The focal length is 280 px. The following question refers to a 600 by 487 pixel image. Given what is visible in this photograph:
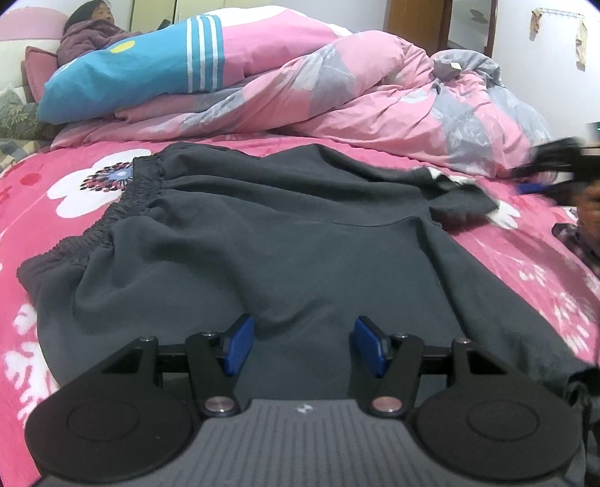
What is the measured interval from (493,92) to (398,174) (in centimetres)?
70.4

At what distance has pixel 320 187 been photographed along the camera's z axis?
31.5 cm

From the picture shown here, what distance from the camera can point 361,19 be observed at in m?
1.785

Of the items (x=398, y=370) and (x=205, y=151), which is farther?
(x=205, y=151)

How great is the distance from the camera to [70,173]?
13.71 inches

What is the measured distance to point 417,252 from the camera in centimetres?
21.4

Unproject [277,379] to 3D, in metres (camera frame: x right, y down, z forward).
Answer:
(-0.011, 0.064, 0.123)

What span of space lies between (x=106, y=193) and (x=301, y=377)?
33.3cm

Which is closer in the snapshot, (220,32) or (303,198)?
(303,198)

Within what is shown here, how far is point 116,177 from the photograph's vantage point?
0.342m

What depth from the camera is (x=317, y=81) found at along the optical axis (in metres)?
0.542

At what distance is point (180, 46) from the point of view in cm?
42.3

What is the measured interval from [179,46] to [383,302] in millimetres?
574

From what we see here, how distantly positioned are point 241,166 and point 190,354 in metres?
0.268

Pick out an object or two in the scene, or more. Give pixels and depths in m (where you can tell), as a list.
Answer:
- wooden door [433, 22]
- pink flowered bedspread [529, 253]: 0.292 m
- person [91, 22]

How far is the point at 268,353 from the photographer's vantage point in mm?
135

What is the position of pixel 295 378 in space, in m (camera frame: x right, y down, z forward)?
(-0.002, 0.064, 0.124)

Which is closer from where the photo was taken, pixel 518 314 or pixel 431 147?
pixel 518 314
